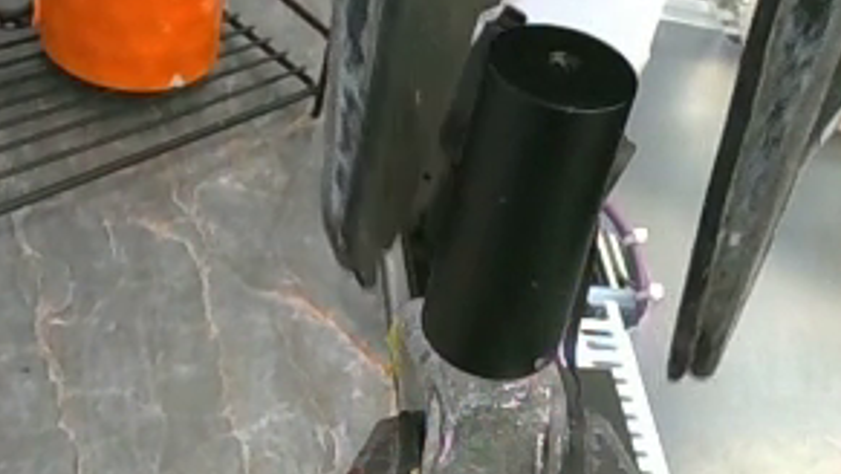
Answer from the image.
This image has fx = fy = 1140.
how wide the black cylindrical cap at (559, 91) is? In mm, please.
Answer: 15 mm
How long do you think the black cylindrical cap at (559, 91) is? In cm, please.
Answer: 3.7 cm
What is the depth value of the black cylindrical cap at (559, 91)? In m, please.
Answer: 0.102 m
